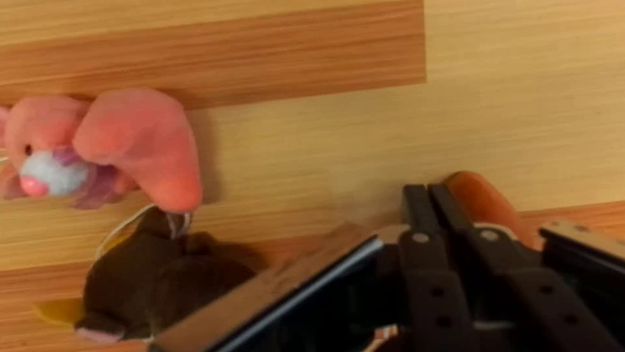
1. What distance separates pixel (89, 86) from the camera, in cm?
18.5 cm
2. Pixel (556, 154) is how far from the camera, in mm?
188 mm
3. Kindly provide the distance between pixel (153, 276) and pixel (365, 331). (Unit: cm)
9.4 cm
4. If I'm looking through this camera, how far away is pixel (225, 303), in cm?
10.1 cm
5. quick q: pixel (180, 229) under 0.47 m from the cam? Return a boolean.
true
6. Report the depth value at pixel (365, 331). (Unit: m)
0.123 m
